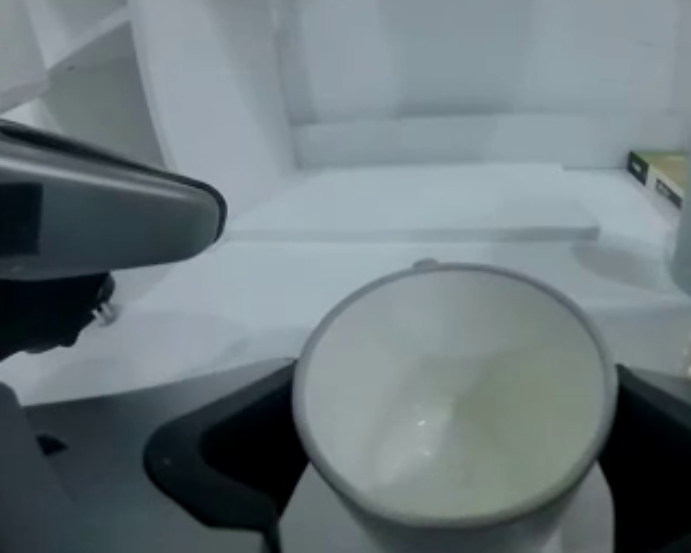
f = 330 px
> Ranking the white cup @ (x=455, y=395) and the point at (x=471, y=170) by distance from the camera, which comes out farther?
Seen from the camera, of the white cup @ (x=455, y=395) and the point at (x=471, y=170) the further one is the point at (x=471, y=170).
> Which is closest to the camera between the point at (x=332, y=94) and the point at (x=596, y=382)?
Looking at the point at (x=332, y=94) and the point at (x=596, y=382), what sits nearer the lens is the point at (x=596, y=382).
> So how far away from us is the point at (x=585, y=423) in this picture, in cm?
The image puts the point at (x=585, y=423) at a depth of 6.8 cm.
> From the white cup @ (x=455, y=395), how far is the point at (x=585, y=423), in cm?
The segment joining the white cup @ (x=455, y=395) and the point at (x=585, y=423) has a length of 4.2 cm.
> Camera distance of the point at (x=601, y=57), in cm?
In camera coordinates, the point at (x=601, y=57) has a depth of 27.6 cm.
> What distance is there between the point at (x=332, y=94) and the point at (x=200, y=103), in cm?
The real-world distance between the point at (x=332, y=94) and the point at (x=200, y=103) is approximately 20.8 cm.
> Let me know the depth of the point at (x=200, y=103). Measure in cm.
In this image, the depth of the point at (x=200, y=103) is roughly 33.1 cm.
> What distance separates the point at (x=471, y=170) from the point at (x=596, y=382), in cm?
The actual distance between the point at (x=471, y=170) and the point at (x=596, y=382) is close to 38.8 cm.
